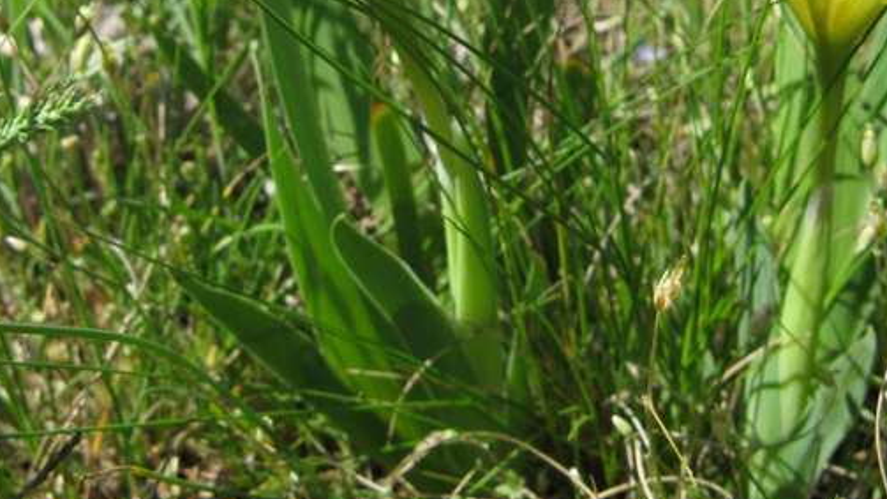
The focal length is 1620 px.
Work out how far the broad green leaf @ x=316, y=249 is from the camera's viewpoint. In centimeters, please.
28.1 centimeters
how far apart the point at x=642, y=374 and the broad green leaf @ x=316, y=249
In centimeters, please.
6.2 centimeters
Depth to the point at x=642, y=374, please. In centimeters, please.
28.8 centimeters
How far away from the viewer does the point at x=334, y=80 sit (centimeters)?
33.3 centimeters
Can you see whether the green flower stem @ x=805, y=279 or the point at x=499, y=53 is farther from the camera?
the point at x=499, y=53
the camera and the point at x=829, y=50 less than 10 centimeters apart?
no
